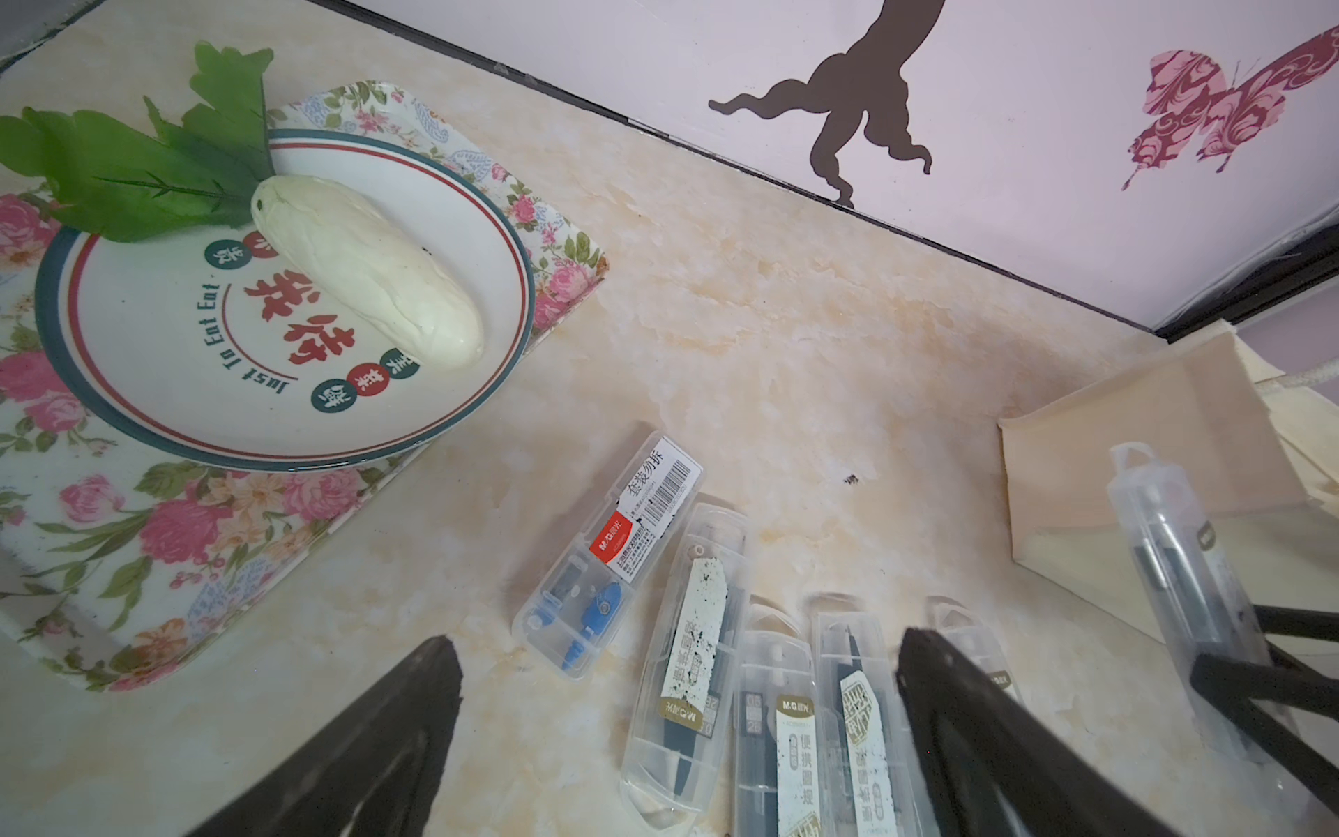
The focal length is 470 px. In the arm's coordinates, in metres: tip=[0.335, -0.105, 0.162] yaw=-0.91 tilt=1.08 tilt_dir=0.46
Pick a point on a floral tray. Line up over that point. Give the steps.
Floral tray: pixel (180, 522)
Spot straight below the gripper: (562, 700)
Error right in the image ≈ -0.165 m
Error up in the image ≈ 0.057 m
Image right, in the arm's axes = (cos(yaw), sin(yaw)) = (cos(-0.91), sin(-0.91)) = (0.614, -0.790)
Image up, in the arm's axes = (-sin(yaw), cos(yaw)) = (0.790, 0.614)
Move = error right × image right + error up × image up = -0.165 × (0.614, -0.790) + 0.057 × (0.790, 0.614) = (-0.056, 0.165) m
New position = tip + move = (0.335, -0.105) + (-0.056, 0.165) = (0.279, 0.060) m
Distance to move = √((-0.056)² + 0.165²) = 0.174 m
Lined up before the move (within 0.02 m)? 0.174 ≥ 0.02, so no
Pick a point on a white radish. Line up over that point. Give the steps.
White radish: pixel (362, 267)
Spot straight below the gripper: (562, 700)
Error right in the image ≈ -0.121 m
Error up in the image ≈ 0.157 m
Image right, in the arm's axes = (cos(yaw), sin(yaw)) = (cos(-0.91), sin(-0.91)) = (0.614, -0.790)
Image up, in the arm's axes = (-sin(yaw), cos(yaw)) = (0.790, 0.614)
Move = error right × image right + error up × image up = -0.121 × (0.614, -0.790) + 0.157 × (0.790, 0.614) = (0.050, 0.192) m
New position = tip + move = (0.335, -0.105) + (0.050, 0.192) = (0.385, 0.087) m
Distance to move = √(0.050² + 0.192²) = 0.198 m
Lined up before the move (within 0.02 m)? 0.198 ≥ 0.02, so no
